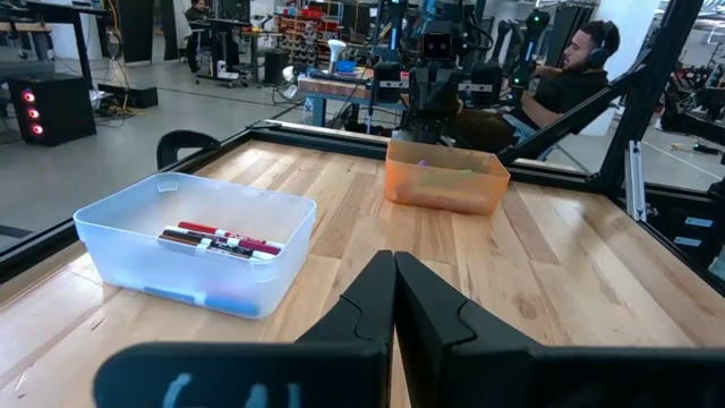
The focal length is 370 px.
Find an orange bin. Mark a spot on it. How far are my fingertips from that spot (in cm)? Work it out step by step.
Where the fingertips would meet: pixel (399, 271), depth ≈ 11.0 cm
Orange bin: pixel (459, 183), depth ≈ 54.3 cm
Ahead = object depth - fingertip depth = 54.3 - 11.0 = 43.3 cm
Right of the fingertips ≈ 12.9 cm
Down from the fingertips ≈ -5.5 cm
Total distance = √(ahead² + right² + down²) = √(43.3² + 12.9² + (-5.5)²) = 45.5 cm
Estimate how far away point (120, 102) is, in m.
3.985
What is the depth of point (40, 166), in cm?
250.5
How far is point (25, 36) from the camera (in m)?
3.233
